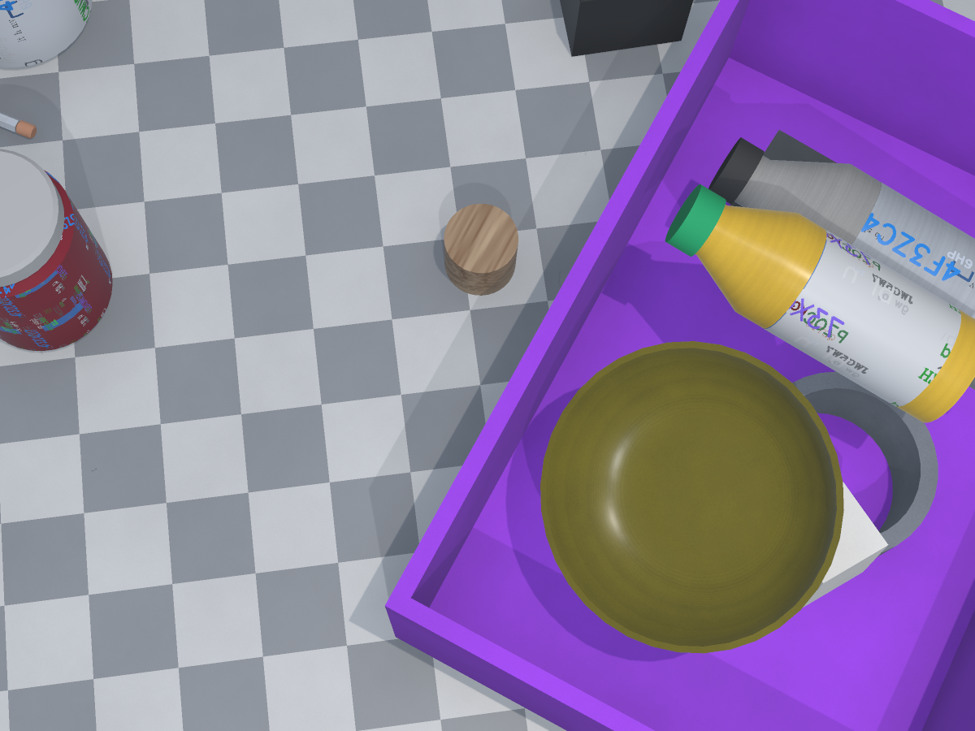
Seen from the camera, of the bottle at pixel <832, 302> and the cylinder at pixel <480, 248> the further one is the cylinder.
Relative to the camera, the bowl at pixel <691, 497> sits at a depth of 68.1 cm.
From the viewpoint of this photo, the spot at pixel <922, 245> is 69.4 cm away.
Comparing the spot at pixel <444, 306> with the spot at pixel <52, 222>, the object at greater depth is the spot at pixel <444, 306>.
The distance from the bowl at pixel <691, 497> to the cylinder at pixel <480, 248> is 17.9 cm.
